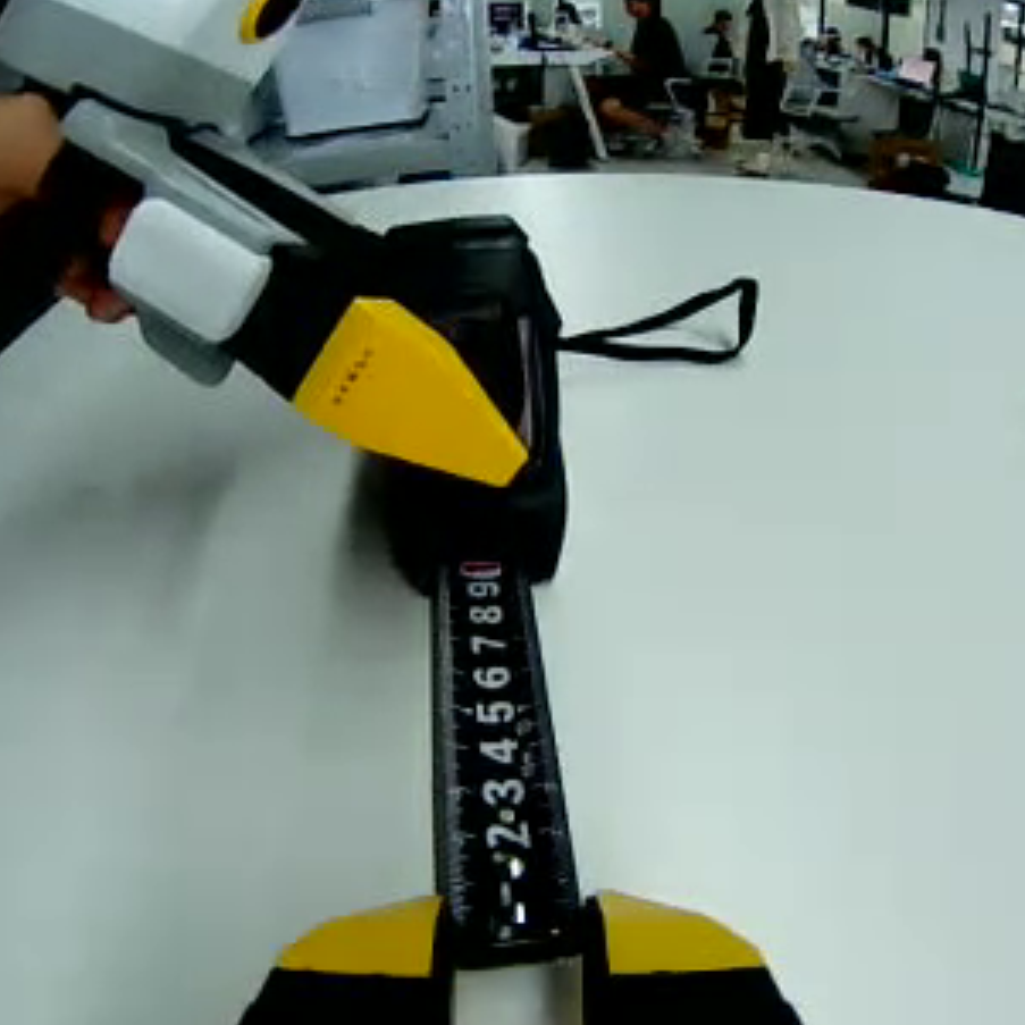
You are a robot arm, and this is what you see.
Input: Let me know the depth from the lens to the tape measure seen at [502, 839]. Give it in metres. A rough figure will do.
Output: 0.12 metres
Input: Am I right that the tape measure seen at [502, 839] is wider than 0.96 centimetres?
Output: yes
